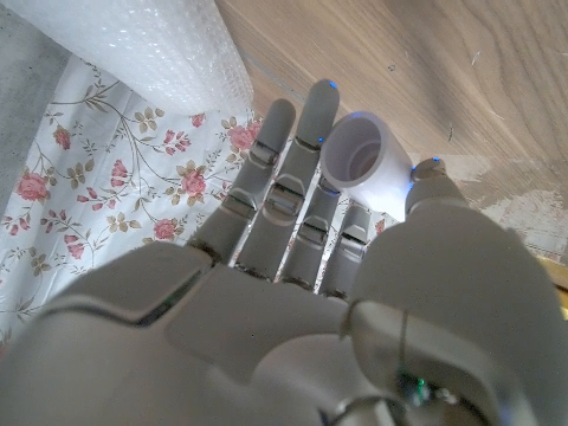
### How much distance separates the camera from pixel (374, 40)?
A: 0.220 metres
B: 0.101 metres
C: 0.478 metres
A

### When you look at this photo, can you tell me which of the two, pixel (182, 232) or pixel (127, 91), is positioned farther away from the camera that took it?
A: pixel (127, 91)
B: pixel (182, 232)
B

### Pixel (14, 283): less than 0.38 metres from camera?
A: Yes
B: No
B

